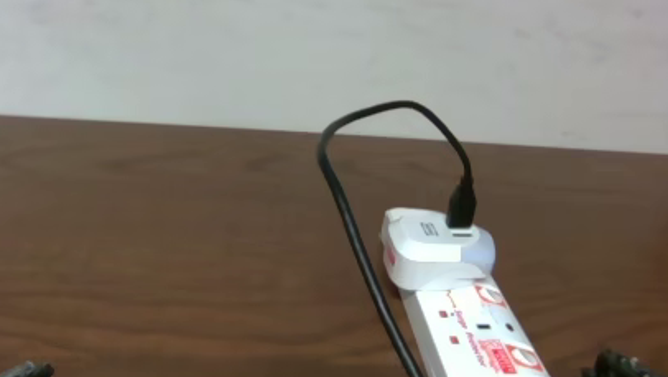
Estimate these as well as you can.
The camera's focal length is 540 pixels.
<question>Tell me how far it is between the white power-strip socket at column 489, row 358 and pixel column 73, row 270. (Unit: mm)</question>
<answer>279 millimeters</answer>
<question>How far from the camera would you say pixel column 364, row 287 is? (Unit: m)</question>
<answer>0.382 meters</answer>
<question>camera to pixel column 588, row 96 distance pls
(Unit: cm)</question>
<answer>65.3 centimeters</answer>
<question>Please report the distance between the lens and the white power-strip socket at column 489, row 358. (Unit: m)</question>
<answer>0.301 meters</answer>
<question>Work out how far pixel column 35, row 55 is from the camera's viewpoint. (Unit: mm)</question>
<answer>537 millimeters</answer>
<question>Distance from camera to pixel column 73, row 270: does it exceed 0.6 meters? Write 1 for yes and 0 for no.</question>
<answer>0</answer>
